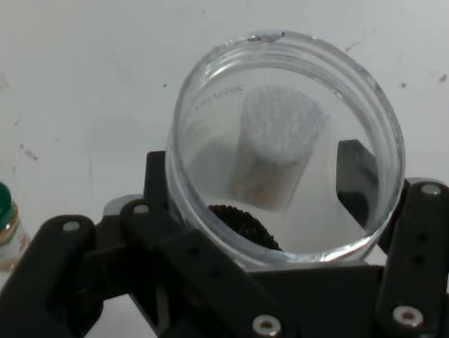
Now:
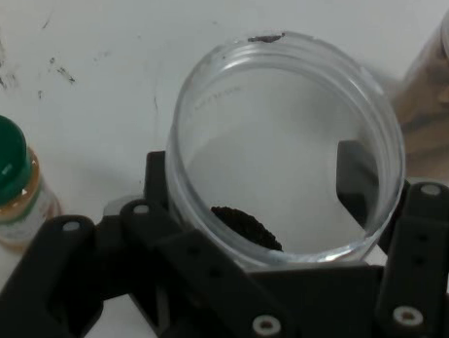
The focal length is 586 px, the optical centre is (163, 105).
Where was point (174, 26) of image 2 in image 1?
[102, 119]
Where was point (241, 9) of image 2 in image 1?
[146, 106]
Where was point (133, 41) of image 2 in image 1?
[75, 130]
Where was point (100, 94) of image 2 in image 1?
[54, 167]
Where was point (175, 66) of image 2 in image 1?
[103, 146]
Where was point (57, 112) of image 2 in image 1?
[26, 180]
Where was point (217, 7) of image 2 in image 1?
[130, 105]
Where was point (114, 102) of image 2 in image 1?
[63, 171]
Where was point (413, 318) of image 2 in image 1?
on the gripper
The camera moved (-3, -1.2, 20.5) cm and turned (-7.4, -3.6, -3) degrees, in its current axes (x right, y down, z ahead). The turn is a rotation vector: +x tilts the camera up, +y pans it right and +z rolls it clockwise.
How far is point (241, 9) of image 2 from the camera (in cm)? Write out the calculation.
Same point in image 1: (146, 106)
Lens distortion: small
Corrected for the turn = (146, 106) rotated by (7.4, 3.6, 3) degrees = (185, 30)
Shift in x = 185 − 241 = -56 px
Pixels from centre = 185 − 163 = 22 px
Depth = (focal length × move right − pixels from centre × move ahead) / shift = (586 × (-3) − 22 × 20.5) / (-56) = (-1758 − 451) / (-56) = -2209 / (-56) = 39.4 cm
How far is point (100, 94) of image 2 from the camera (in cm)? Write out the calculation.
Same point in image 1: (54, 167)
Lens distortion: small
Corrected for the turn = (54, 167) rotated by (7.4, 3.6, 3) degrees = (91, 86)
Shift in x = 91 − 100 = -9 px, too small to triangulate
Estimated depth ≈ 36.9 cm
